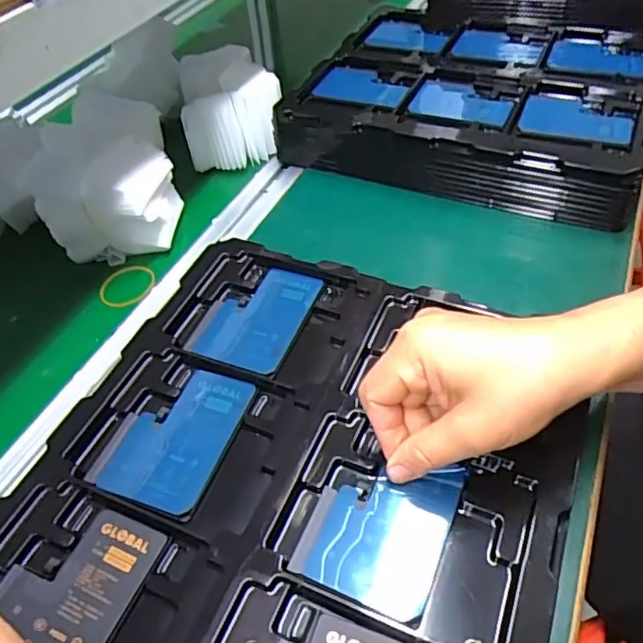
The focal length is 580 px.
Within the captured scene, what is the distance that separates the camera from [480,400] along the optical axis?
267 mm

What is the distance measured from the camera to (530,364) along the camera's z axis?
266mm

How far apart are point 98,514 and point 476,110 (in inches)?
17.70

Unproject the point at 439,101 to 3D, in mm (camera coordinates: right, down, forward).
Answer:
(110, -205, 537)

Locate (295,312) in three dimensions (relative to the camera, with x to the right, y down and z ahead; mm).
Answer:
(-18, -6, 396)

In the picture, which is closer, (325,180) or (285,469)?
(285,469)

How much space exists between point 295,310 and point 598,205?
25.9 centimetres

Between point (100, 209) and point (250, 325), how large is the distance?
16.5cm

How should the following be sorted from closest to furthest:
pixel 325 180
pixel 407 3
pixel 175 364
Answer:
1. pixel 175 364
2. pixel 325 180
3. pixel 407 3

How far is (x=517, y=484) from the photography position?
30.3 centimetres

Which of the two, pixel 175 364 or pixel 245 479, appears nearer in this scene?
pixel 245 479

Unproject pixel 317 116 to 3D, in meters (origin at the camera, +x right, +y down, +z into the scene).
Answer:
(-0.004, -0.191, 0.538)

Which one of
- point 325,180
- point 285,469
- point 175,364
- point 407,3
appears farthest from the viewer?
point 407,3

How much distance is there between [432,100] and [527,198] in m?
0.136

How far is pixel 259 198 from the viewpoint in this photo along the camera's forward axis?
54.6cm

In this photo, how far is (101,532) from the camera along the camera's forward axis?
0.987 feet

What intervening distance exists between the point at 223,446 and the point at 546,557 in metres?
0.179

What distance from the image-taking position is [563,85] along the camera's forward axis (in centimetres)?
54.3

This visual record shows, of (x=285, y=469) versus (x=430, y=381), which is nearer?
(x=430, y=381)

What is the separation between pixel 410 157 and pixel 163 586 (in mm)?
382

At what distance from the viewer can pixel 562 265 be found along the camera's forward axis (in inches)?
17.35

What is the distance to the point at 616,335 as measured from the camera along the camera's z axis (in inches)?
10.67

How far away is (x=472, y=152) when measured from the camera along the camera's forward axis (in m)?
0.471
